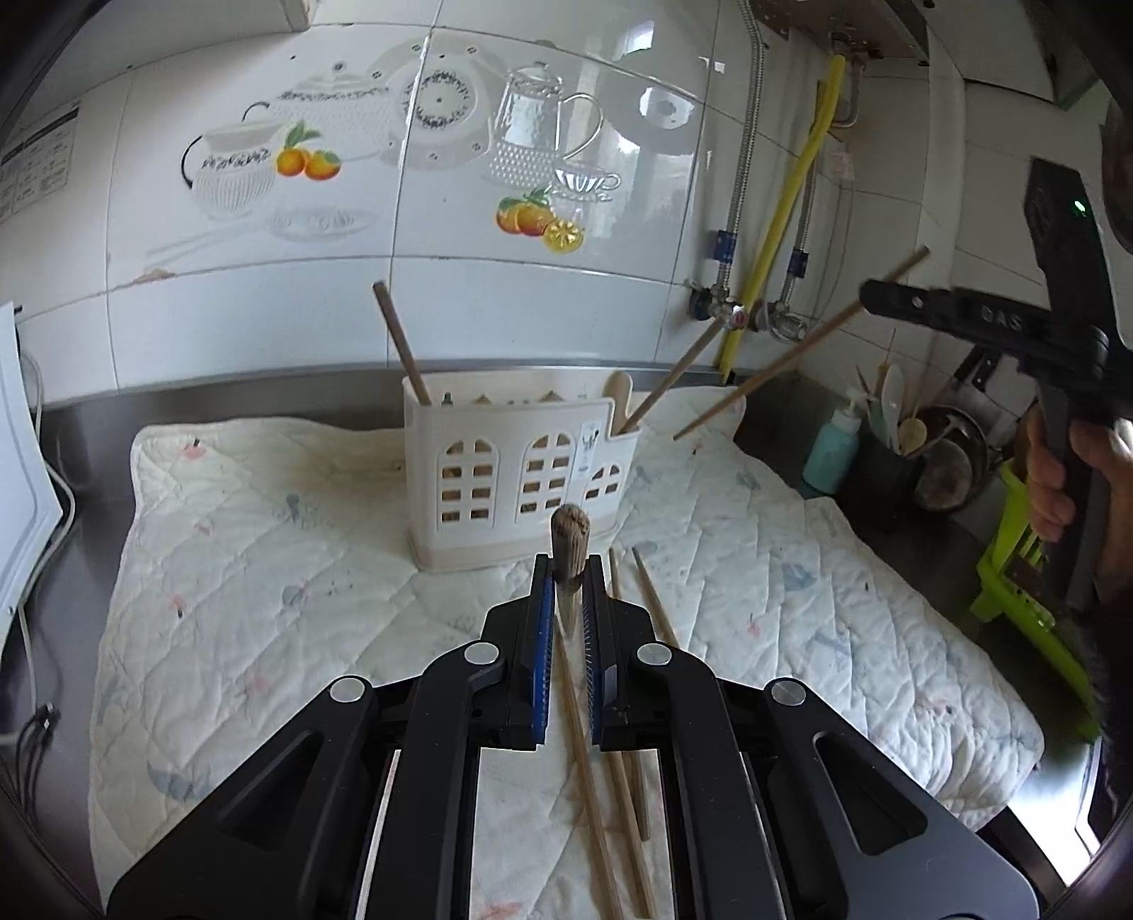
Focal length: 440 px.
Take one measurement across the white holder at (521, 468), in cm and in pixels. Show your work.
Actual size ≈ 15.4 cm
Edge pixels: (515, 370), (527, 556)
Size in the image = √((527 − 515)² + (556 − 370)²) = 186 px
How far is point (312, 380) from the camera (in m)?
0.36
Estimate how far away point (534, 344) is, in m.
0.47
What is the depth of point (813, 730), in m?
0.05
